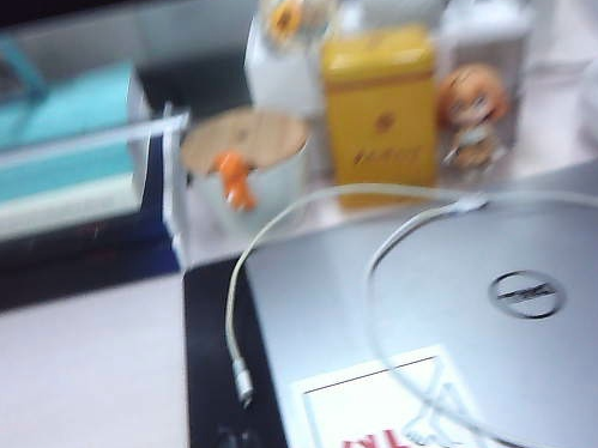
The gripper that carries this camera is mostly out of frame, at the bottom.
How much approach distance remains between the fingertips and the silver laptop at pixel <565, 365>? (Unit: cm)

15.3 cm

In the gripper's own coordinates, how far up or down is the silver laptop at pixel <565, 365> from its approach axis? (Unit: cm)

13.4 cm down

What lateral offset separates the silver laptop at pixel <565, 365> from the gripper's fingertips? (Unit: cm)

15.1 cm to the right

